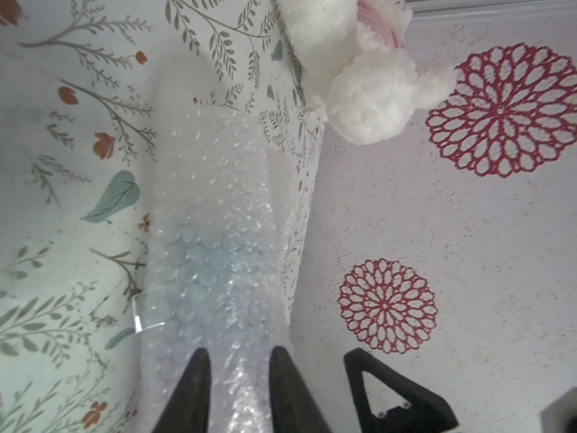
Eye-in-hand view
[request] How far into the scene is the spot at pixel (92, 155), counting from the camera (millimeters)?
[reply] Somewhere near 110 mm.
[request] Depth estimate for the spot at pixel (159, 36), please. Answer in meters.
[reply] Maybe 0.132 m.
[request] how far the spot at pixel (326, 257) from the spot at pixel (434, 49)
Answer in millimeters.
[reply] 425 mm or so.
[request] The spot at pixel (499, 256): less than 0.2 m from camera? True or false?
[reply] false
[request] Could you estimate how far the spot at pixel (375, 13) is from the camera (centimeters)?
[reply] About 34.8 cm.
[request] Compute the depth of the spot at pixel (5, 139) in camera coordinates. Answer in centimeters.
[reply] Its depth is about 8.0 cm.
